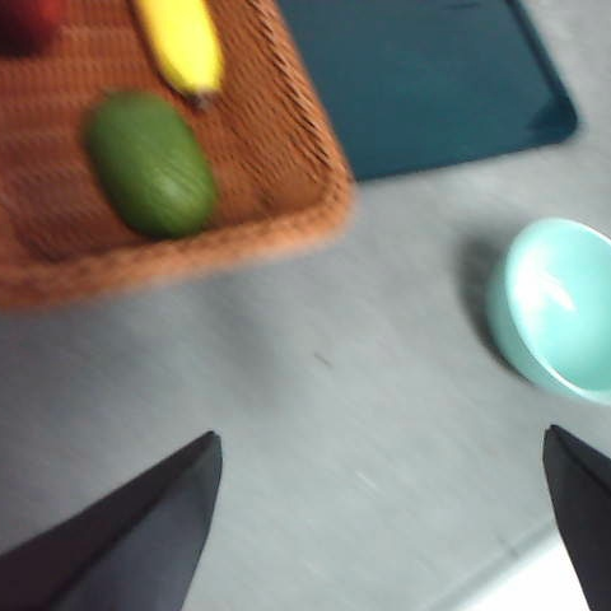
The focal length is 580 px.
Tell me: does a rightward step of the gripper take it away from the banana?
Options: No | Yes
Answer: Yes
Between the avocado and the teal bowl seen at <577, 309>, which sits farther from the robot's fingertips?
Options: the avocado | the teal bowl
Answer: the teal bowl
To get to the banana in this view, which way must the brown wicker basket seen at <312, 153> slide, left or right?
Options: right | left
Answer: left
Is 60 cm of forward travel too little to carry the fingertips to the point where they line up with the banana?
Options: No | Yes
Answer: No
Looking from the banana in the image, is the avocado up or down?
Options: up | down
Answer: down
